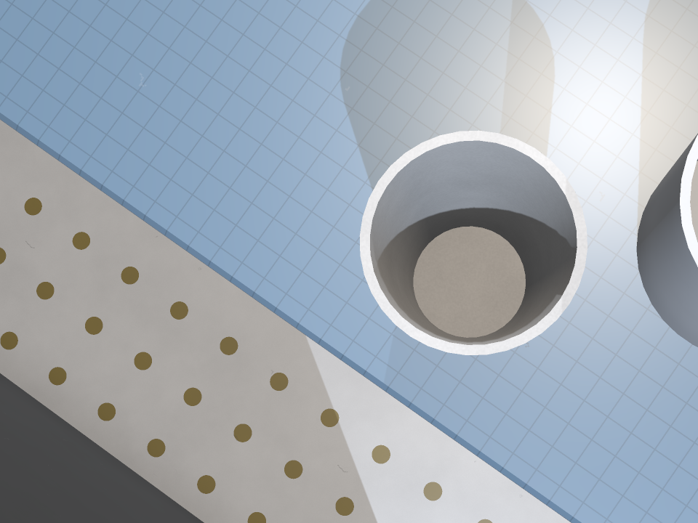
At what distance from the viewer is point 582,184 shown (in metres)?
0.55

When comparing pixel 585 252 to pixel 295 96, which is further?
pixel 295 96

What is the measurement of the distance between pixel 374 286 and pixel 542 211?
0.223 feet

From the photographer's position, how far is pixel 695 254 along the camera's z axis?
1.444ft

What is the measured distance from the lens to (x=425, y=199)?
49.4 cm

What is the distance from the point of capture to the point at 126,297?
1.31 meters

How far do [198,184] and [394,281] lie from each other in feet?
0.35

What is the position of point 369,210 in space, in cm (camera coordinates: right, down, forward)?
(0.6, -1.5, 44.5)

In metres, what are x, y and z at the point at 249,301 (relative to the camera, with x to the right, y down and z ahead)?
(-0.086, 0.034, 1.300)

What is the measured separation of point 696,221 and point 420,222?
10.4cm

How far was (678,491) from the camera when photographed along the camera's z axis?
535 millimetres

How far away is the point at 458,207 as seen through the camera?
520 millimetres

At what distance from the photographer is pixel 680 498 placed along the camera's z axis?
53.5cm

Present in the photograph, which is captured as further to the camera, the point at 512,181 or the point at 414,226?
the point at 414,226

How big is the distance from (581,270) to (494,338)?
56 millimetres

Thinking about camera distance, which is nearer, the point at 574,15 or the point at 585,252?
the point at 585,252

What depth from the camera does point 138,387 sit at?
51.07 inches
